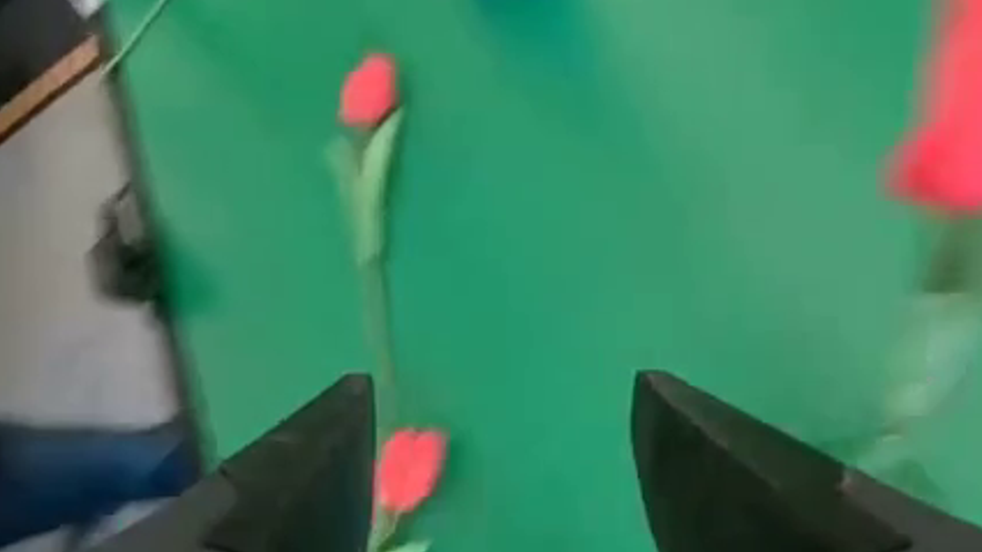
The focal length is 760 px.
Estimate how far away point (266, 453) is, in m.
0.077
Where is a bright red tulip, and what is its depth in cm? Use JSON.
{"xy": [368, 95], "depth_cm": 55.2}
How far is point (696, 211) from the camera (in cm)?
43.9
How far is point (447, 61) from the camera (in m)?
0.544
